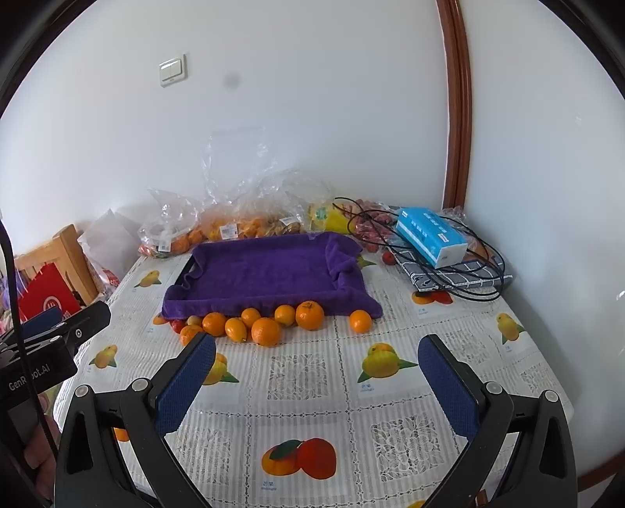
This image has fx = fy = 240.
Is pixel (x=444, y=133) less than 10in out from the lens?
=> No.
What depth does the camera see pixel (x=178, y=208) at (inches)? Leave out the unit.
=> 18.8
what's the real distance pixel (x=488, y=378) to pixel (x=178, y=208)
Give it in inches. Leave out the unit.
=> 26.5
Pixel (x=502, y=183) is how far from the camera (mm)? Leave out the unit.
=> 430
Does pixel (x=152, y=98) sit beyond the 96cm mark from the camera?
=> No.
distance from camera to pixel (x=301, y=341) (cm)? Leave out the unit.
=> 34.3
